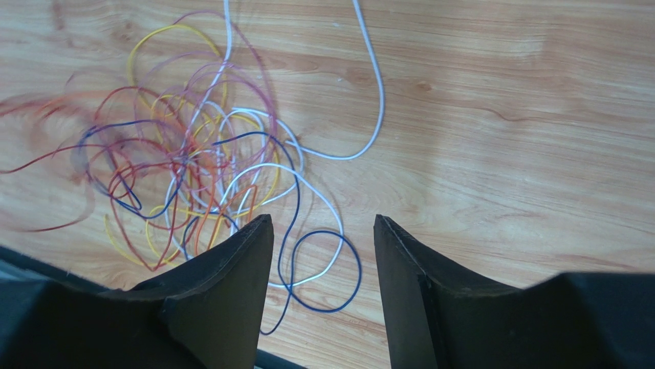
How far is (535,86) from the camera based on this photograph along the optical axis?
215 mm

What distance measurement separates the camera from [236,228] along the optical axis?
304 mm

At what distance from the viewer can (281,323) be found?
30.5 centimetres

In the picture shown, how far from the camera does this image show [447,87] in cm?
23.1

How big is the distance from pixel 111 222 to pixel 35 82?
6.86 inches

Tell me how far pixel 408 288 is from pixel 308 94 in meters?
0.206

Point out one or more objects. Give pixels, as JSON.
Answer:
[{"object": "white cable", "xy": [381, 94]}]

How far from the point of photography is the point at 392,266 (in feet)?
0.348

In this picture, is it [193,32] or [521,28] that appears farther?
[193,32]

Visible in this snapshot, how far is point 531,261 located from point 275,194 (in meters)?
0.202

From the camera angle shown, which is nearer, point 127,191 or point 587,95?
point 587,95

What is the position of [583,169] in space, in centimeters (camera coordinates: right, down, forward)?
(17.0, -0.9, 21.4)

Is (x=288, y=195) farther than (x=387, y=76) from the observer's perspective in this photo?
Yes

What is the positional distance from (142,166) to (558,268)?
1.202 feet

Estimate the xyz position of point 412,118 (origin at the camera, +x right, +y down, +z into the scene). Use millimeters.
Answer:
(65, -47, 242)

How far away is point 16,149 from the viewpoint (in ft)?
1.253

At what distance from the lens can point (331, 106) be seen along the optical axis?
0.259 metres

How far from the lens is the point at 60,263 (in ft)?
1.280
